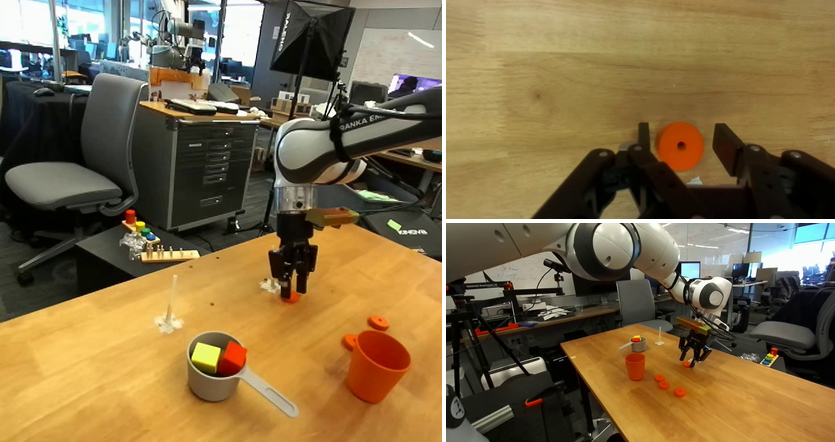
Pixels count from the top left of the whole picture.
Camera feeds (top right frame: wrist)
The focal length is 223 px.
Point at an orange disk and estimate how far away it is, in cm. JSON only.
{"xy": [681, 154], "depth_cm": 16.9}
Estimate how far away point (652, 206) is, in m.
0.09
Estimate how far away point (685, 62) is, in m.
0.18
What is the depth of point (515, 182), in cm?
16.0
